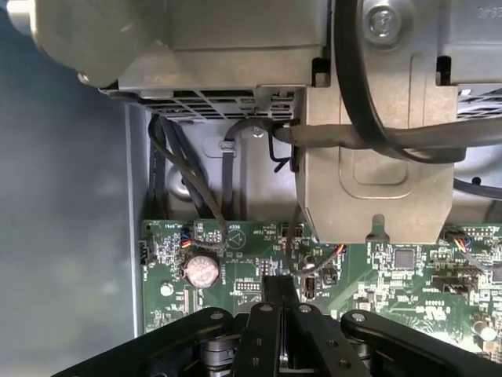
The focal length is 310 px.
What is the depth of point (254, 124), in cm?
18.1
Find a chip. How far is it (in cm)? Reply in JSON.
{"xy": [403, 255], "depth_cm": 18.6}
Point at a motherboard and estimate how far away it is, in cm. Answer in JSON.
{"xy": [426, 287], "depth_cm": 18.7}
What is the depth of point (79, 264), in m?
0.186
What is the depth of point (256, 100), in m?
0.127
